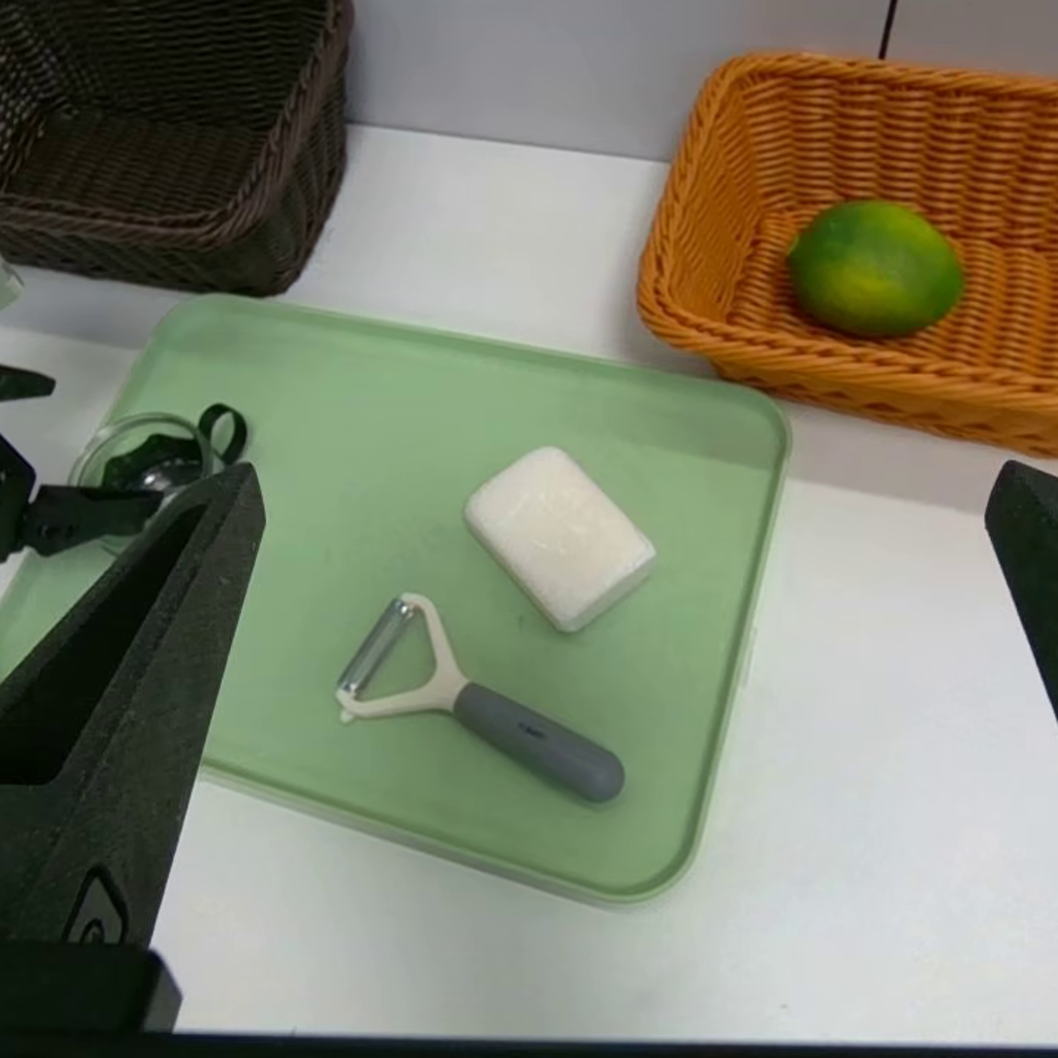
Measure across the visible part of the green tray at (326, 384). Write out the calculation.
Real span ≈ 27.5 cm
Edges: (360, 827), (465, 336)
Span in pixels = √((465 - 360)² + (827 - 336)²) = 502 px
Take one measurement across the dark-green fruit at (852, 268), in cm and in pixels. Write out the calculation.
Real span ≈ 8.3 cm
Edges: (788, 268), (963, 268)
Span in pixels = 963 - 788 = 175 px
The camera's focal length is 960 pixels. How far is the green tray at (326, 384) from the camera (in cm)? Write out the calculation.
Depth = focal length · real span / span in pixels = 960 · 27.5 / 502 = 52.6 cm
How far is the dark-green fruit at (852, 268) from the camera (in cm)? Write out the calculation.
Depth = focal length · real span / span in pixels = 960 · 8.3 / 175 = 45.5 cm
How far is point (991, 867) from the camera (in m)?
0.399
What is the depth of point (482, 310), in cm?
56.8
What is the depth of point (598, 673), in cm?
45.7
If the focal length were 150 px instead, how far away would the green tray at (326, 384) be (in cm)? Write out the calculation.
Depth = focal length · real span / span in pixels = 150 · 27.5 / 502 = 8.2 cm
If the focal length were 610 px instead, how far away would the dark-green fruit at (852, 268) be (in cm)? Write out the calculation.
Depth = focal length · real span / span in pixels = 610 · 8.3 / 175 = 28.9 cm
